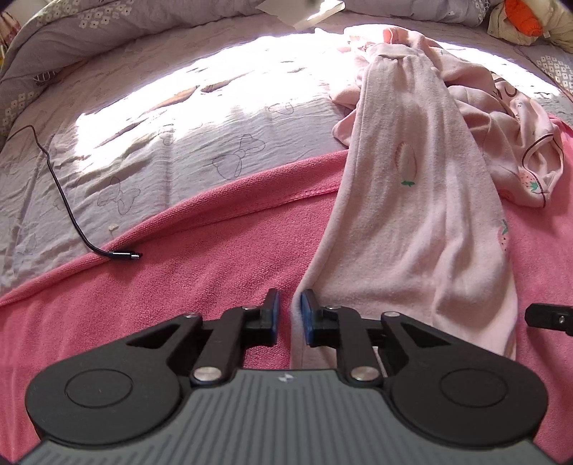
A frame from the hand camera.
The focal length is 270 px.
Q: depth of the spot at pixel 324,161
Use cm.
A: 21.6 centimetres
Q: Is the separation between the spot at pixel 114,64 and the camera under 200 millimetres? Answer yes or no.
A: No
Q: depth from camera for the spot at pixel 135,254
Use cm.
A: 18.0 centimetres
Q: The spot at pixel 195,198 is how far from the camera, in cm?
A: 19.1 centimetres
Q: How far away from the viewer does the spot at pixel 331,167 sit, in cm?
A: 21.7 centimetres
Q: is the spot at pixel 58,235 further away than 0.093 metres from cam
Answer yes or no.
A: Yes
